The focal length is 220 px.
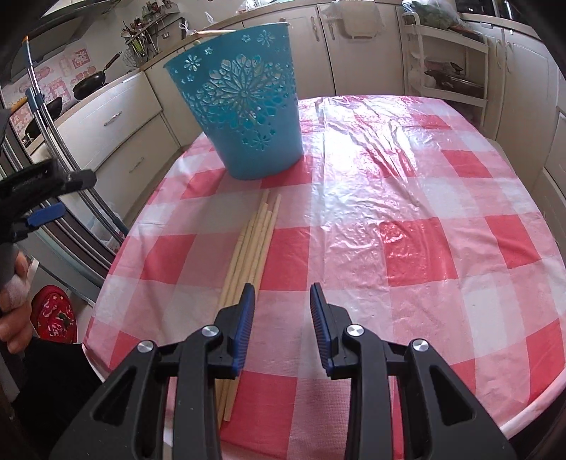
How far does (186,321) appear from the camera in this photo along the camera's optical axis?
143mm

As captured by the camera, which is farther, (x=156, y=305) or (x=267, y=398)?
(x=156, y=305)

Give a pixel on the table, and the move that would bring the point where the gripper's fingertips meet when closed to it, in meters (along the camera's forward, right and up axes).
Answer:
(407, 219), offset (0.025, 0.098, 0.050)

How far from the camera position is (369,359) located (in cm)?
6.1

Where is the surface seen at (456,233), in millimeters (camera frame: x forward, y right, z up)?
(132, 137, 2)

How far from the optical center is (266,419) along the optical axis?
9.0 cm

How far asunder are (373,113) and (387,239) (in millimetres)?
248

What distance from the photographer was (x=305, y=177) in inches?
8.53

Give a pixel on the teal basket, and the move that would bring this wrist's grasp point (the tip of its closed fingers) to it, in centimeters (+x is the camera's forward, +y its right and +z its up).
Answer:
[244,110], offset (3.8, -3.5, 14.8)

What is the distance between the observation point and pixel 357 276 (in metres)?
0.14

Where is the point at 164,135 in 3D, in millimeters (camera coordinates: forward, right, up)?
(1200, -803, 687)

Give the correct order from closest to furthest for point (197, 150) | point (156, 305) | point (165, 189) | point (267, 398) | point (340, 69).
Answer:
point (267, 398) < point (156, 305) < point (165, 189) < point (197, 150) < point (340, 69)

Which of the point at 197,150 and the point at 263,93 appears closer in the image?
the point at 263,93

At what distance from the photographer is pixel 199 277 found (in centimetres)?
16.7

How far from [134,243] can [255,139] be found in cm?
18.4

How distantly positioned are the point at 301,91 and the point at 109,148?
105.2cm

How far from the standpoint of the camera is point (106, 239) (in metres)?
0.59

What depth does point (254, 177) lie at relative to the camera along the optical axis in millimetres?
232

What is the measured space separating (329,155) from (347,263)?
14.3 centimetres
